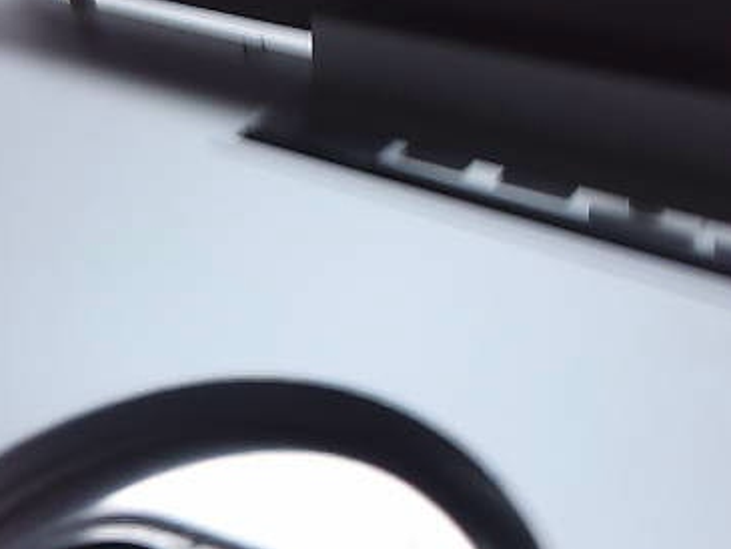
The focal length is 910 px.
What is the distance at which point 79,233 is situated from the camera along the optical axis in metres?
0.56

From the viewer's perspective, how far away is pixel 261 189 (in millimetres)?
583

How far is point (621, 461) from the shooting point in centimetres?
37.7

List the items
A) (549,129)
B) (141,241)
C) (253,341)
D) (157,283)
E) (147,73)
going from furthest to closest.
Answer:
1. (147,73)
2. (549,129)
3. (141,241)
4. (157,283)
5. (253,341)

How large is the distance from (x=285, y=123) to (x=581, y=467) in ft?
1.19

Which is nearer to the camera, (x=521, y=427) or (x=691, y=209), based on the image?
(x=521, y=427)

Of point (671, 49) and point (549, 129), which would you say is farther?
point (549, 129)

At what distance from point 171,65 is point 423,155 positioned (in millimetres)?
272

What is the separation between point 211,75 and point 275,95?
74 millimetres

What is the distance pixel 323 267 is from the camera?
1.663ft

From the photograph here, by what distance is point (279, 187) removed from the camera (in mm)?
583

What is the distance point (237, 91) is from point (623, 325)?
38.3 centimetres

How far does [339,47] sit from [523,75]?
148 mm

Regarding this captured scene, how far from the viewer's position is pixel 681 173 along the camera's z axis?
54.3 centimetres

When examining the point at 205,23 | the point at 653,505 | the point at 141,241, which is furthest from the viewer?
the point at 205,23

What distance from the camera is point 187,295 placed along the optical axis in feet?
1.63

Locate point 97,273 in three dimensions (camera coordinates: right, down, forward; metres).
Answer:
(-0.152, 0.000, 0.520)

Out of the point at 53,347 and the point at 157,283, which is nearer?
the point at 53,347

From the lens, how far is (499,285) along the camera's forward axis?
0.48 meters

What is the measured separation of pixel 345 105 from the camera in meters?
0.66

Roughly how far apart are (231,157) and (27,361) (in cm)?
21.7

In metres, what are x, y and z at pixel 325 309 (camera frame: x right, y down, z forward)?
(-0.021, 0.018, 0.476)

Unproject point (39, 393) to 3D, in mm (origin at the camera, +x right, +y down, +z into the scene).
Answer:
(-156, 57, 440)
